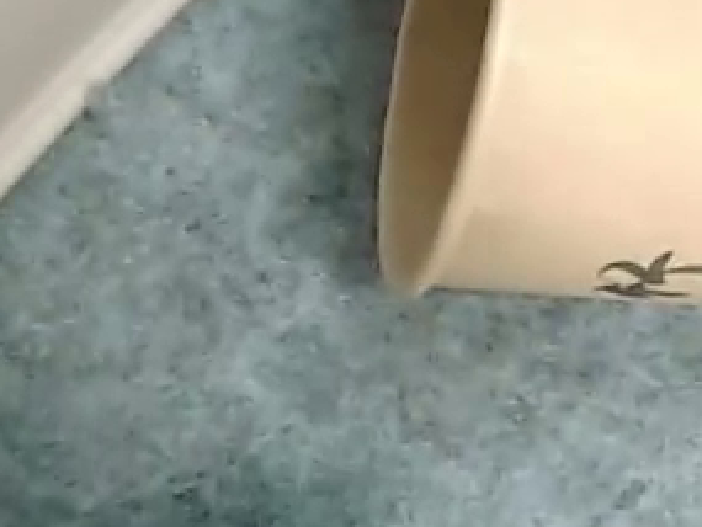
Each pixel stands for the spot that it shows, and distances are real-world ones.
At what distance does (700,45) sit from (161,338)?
9.3 centimetres

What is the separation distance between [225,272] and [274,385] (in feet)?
0.073

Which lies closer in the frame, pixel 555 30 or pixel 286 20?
pixel 555 30

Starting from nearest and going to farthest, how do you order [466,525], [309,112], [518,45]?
1. [518,45]
2. [466,525]
3. [309,112]

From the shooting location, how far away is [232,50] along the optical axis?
21.3 cm

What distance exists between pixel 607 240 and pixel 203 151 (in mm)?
80

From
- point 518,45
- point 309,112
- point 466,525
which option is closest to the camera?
point 518,45

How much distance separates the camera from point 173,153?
0.656 ft

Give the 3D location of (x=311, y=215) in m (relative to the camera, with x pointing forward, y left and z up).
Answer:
(0.196, 0.007, 0.008)

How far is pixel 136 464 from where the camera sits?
170mm

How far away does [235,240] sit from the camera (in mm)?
192

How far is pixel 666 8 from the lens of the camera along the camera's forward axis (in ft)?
0.461

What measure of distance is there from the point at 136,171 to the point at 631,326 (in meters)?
0.088

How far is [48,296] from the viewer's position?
184 millimetres

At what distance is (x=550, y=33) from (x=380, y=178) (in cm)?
6.1

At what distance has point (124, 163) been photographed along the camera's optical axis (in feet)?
0.650

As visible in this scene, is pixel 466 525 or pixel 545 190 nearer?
pixel 545 190

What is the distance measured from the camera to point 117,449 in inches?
6.74

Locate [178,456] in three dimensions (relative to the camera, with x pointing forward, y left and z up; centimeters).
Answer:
(17.1, 2.6, -2.9)

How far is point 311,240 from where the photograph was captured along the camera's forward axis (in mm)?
193

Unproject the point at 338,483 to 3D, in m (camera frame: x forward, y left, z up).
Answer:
(0.170, 0.002, -0.034)

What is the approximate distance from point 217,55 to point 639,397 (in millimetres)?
98

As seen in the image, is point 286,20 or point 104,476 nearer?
point 104,476
